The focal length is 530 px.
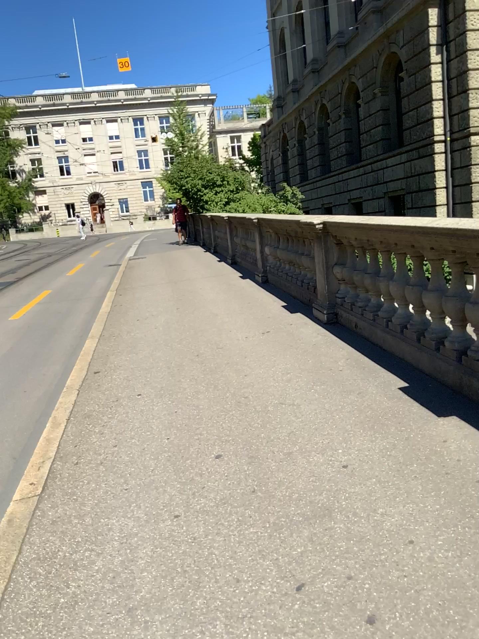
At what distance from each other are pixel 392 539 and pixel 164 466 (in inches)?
52.1

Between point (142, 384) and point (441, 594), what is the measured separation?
2.97m

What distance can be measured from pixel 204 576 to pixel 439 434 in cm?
149

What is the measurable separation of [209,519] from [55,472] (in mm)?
1102

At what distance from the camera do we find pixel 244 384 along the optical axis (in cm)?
408

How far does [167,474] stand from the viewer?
9.39 feet

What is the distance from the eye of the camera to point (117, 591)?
6.64 feet

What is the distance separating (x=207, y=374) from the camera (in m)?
4.41

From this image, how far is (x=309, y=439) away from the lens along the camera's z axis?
304 centimetres

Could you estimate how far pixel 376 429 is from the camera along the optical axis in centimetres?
302

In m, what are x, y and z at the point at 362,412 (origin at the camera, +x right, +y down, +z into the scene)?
(0.75, 0.58, 3.29)

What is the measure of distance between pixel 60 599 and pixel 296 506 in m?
1.05

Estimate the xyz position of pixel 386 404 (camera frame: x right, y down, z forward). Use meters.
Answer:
(0.92, 0.54, 3.34)

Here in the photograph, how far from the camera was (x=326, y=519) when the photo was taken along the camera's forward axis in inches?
90.5

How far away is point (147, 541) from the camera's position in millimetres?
2312

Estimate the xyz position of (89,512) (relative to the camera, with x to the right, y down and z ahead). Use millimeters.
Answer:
(-734, 945, 2588)

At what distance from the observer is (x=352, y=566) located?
2.00 meters
